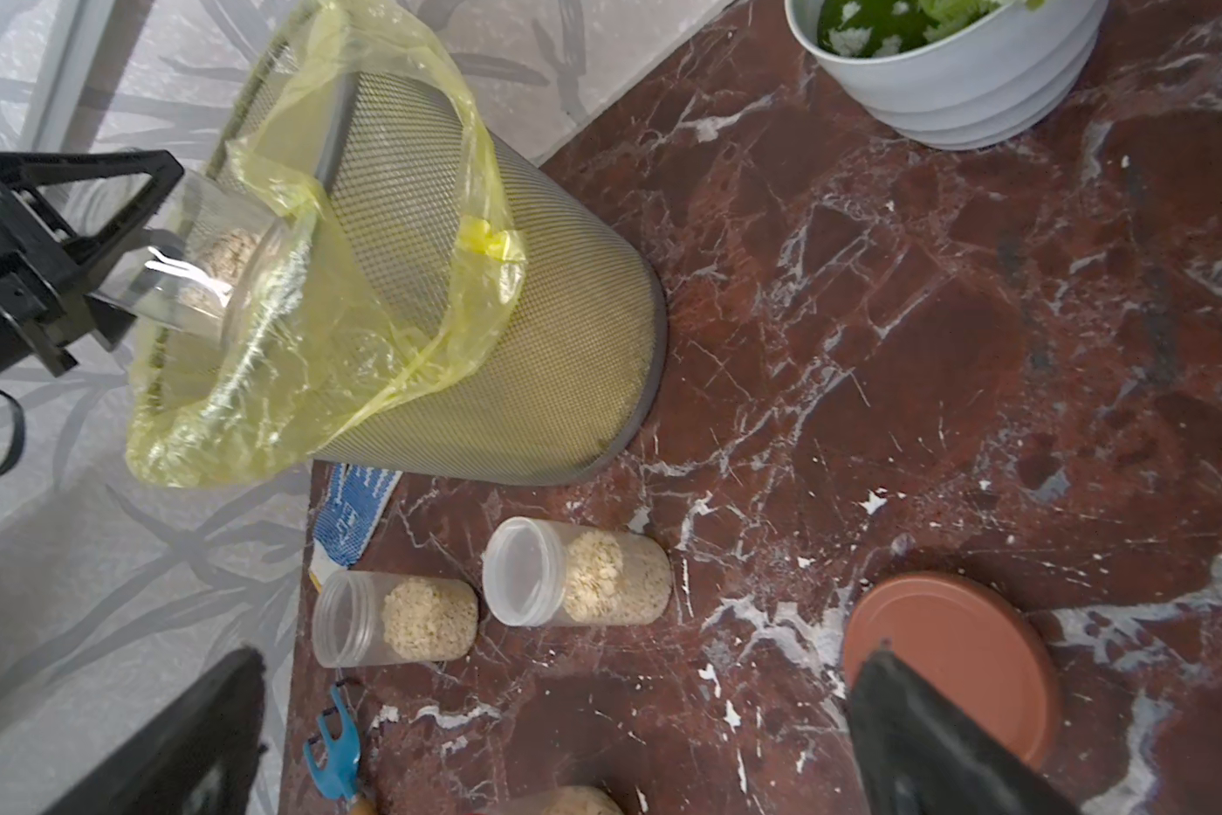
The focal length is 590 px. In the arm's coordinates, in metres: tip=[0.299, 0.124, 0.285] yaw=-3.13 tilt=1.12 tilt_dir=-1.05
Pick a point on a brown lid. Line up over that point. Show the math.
Brown lid: at (953, 629)
Where the gripper would land: (977, 654)
Error right in the picture ≈ -0.006 m
Error up in the picture ≈ 0.009 m
Picture right, in the arm's axes = (cos(yaw), sin(yaw)) = (cos(-3.13), sin(-3.13)) = (-1.000, -0.012)
Picture up, in the arm's axes = (-sin(yaw), cos(yaw)) = (0.012, -1.000)
Move = error right × picture right + error up × picture up = -0.006 × (-1.000, -0.012) + 0.009 × (0.012, -1.000) = (0.006, -0.009) m
New position = tip + move = (0.299, 0.124) + (0.006, -0.009) = (0.305, 0.115) m
Length of the move = √(0.006² + (-0.009)²) = 0.011 m
Lined up to begin with (within 0.02 m)? 0.011 < 0.02, so yes
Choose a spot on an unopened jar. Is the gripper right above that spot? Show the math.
Unopened jar: at (564, 574)
Where the gripper would land: (977, 654)
Error right in the picture ≈ -0.167 m
Error up in the picture ≈ 0.035 m
Picture right, in the arm's axes = (cos(yaw), sin(yaw)) = (cos(-3.13), sin(-3.13)) = (-1.000, -0.012)
Picture up, in the arm's axes = (-sin(yaw), cos(yaw)) = (0.012, -1.000)
Move = error right × picture right + error up × picture up = -0.167 × (-1.000, -0.012) + 0.035 × (0.012, -1.000) = (0.167, -0.033) m
New position = tip + move = (0.299, 0.124) + (0.167, -0.033) = (0.466, 0.091) m
Length of the move = √(0.167² + (-0.033)²) = 0.170 m
Lined up (within 0.02 m)? 0.170 ≥ 0.02, so no
